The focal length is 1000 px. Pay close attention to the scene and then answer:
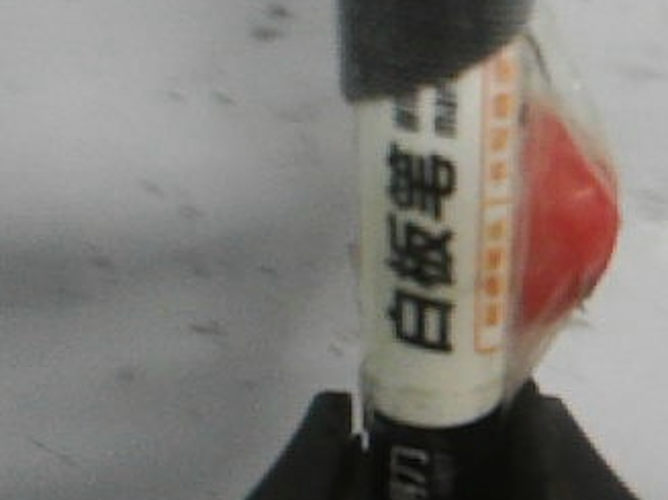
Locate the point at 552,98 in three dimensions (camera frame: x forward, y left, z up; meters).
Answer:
(0.106, -0.024, 0.016)

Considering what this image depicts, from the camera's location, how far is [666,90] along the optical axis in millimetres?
151

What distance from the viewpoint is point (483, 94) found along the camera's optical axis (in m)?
0.088

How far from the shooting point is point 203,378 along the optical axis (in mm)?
196

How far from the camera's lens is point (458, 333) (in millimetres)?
98

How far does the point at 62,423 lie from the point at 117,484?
2.0cm

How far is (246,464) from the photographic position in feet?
0.688

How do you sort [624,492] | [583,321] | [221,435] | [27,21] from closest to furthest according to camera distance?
[624,492] → [27,21] → [583,321] → [221,435]

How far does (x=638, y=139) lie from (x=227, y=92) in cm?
6.6

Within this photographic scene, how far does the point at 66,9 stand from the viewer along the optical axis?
15.4 centimetres

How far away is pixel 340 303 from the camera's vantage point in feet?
0.599

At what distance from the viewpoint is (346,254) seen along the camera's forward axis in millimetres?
175

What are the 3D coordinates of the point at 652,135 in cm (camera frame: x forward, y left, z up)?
(15.6, -5.1, 1.8)

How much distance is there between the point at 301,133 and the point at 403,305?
0.069 metres

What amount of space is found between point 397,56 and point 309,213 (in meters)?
0.085

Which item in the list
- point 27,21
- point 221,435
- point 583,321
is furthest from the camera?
point 221,435

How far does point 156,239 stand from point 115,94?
28 millimetres

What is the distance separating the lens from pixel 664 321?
17.8 centimetres

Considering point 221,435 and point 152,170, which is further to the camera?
point 221,435

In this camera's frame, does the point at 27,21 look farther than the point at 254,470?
No

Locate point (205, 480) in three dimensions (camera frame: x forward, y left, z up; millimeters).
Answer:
(214, 26, -48)

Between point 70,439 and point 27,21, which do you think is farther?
point 70,439

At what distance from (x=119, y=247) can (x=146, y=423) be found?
0.043m
